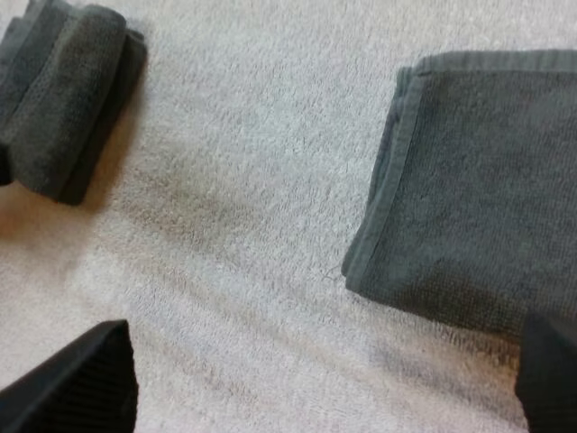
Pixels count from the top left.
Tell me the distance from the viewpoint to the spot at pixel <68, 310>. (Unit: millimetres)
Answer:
Somewhere near 438 millimetres.
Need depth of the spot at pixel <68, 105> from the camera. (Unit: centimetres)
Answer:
Around 41 centimetres.
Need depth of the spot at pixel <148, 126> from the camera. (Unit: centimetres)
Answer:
Its depth is about 44 centimetres.
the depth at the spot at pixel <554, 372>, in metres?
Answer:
It's 0.09 metres away.
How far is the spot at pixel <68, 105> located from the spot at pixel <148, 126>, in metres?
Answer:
Roughly 0.06 metres in a straight line.
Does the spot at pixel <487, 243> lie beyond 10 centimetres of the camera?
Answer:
Yep.
